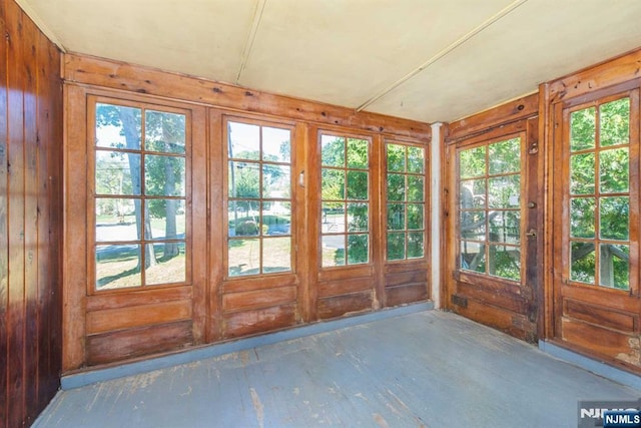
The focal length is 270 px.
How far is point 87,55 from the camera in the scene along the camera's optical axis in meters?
2.00

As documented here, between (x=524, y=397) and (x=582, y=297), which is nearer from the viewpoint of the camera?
(x=524, y=397)

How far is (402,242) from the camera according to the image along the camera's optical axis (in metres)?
3.38

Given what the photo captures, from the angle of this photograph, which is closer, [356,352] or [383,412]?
[383,412]

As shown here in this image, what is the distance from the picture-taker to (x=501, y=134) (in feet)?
9.37

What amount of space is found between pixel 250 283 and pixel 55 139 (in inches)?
70.7

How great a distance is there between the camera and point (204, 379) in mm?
2018

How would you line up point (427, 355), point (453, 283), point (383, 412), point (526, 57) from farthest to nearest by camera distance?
1. point (453, 283)
2. point (427, 355)
3. point (526, 57)
4. point (383, 412)

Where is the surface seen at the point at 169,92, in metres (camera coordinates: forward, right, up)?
(2.23, -1.25, 1.01)

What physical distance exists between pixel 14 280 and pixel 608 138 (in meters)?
4.05

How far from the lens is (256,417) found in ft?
5.37

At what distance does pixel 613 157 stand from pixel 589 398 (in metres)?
1.75

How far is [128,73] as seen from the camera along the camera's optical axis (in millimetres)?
2109

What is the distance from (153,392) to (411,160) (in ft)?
11.1

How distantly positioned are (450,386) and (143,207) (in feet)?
8.89

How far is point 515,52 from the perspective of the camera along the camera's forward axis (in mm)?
1948

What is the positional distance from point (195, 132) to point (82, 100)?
78cm

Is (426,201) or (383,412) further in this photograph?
(426,201)

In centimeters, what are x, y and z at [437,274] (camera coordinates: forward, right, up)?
(350, 152, -78)

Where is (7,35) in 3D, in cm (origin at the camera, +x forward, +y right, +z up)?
(138, -161, 92)

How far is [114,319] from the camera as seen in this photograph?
2.08m

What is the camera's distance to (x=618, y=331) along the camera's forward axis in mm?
2012

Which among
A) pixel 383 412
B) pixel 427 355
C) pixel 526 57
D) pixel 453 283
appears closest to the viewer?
pixel 383 412
